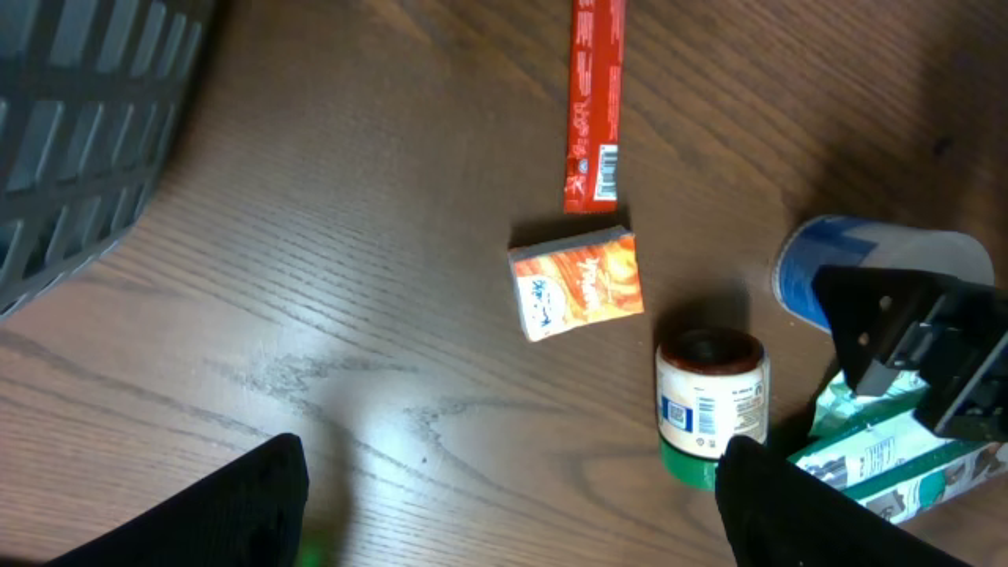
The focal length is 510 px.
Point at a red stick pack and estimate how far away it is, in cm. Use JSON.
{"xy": [596, 29], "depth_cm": 28.0}
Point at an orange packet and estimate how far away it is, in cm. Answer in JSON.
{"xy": [575, 273], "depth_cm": 29.3}
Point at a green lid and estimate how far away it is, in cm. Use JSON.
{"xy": [690, 470], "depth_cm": 32.1}
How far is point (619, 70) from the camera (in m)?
0.287
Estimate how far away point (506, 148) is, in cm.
29.8
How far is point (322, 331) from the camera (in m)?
0.310
